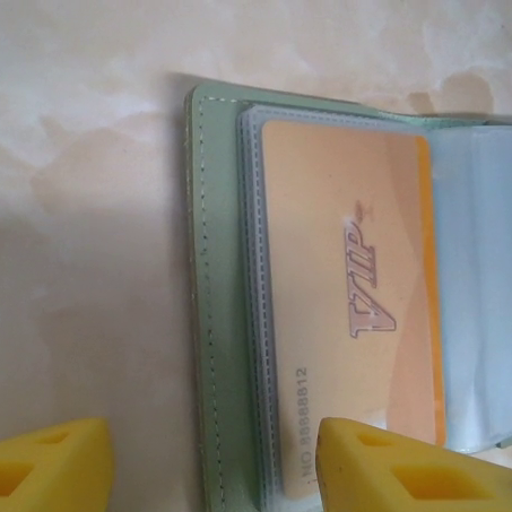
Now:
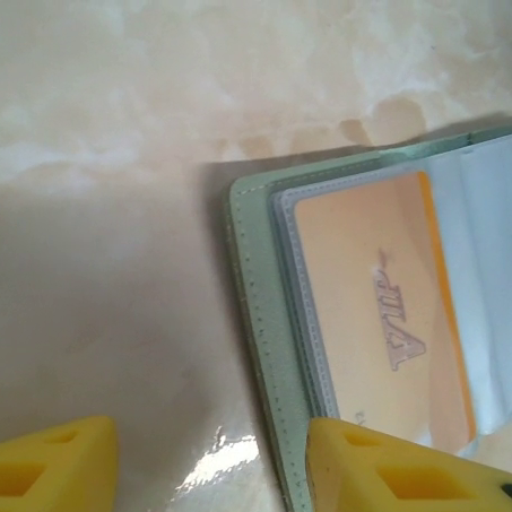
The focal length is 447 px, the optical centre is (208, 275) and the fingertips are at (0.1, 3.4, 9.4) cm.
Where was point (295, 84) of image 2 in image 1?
[368, 55]
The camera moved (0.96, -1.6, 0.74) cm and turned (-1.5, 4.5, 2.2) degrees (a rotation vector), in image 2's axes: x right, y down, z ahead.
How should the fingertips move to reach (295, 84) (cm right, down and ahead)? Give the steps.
Match in image 1: (368, 55)
Lens distortion: small
With the camera's turn undone = (368, 55) rotated by (1.5, -4.5, -2.2) degrees = (323, 40)
Disparity in y = 40 - 84 = -44 px
Pixels from centre = 40 - 275 = -235 px
Depth = (focal length · move down - pixels from centre · move ahead) / disparity = (447 · (-1.6) - (-235) · 0.74) / (-44) = (-715.2 - (-173.9)) / (-44) = -541.3 / (-44) = 12.3 cm
Right of the camera = (x - centre x) · depth / focal length = (295 - 208) · 12.3 / 447 = 2.4 cm
Down from the camera = (y - centre y) · depth / focal length = (84 - 275) · 12.3 / 447 = -5.3 cm
Offset = (right, down, depth) - fingertips = (2.4, -5.3, 12.3) - (0.1, 3.4, 9.4) = (2.3, -8.7, 2.9) cm
Between the fingers? no
